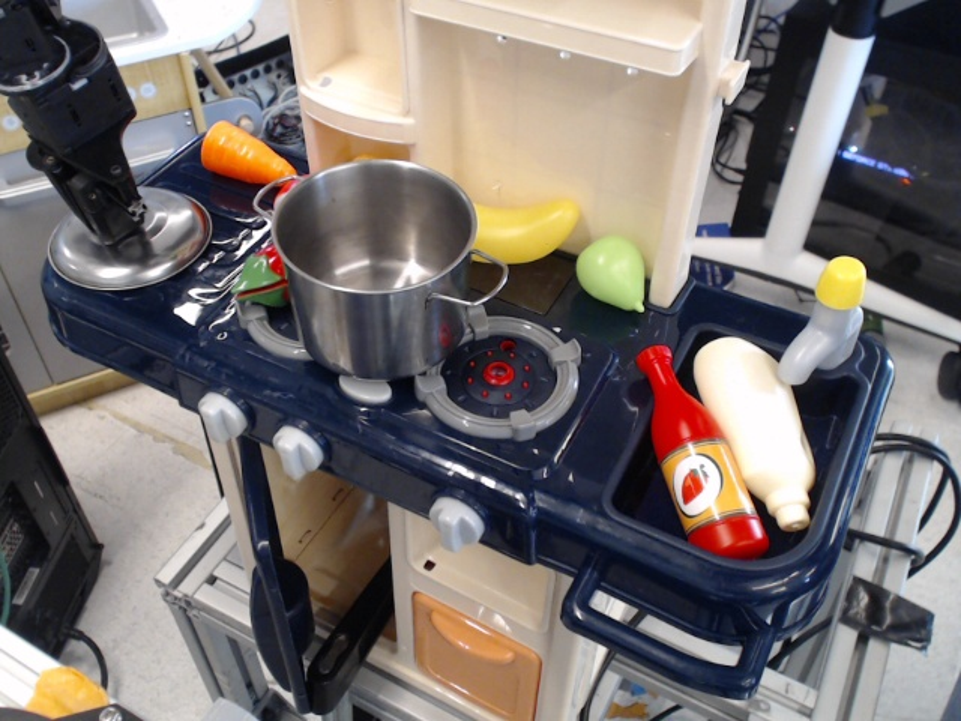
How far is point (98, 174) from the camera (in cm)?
45.5
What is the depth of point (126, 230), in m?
0.515
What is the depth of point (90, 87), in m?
0.455
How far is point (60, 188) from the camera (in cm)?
50.5
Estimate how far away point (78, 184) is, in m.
0.473
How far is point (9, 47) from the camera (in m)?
0.419
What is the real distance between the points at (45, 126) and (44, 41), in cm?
4.4
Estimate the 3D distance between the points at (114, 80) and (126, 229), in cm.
8.7
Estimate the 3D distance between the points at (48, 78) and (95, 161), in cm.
4.5
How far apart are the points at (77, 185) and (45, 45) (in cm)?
7.4
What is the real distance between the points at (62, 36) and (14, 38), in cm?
3.7
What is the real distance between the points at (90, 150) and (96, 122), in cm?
1.6
